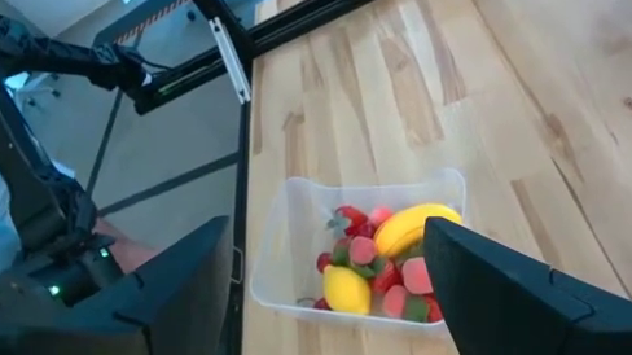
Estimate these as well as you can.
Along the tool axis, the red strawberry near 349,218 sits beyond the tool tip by 0.302 meters.
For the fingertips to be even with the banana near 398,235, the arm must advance 0.264 meters.
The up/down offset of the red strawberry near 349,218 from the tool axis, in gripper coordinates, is 0.155 meters down.
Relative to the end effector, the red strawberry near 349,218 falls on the right.
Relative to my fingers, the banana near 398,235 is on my right.
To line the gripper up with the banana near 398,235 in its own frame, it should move 0.083 meters right and 0.154 meters down.
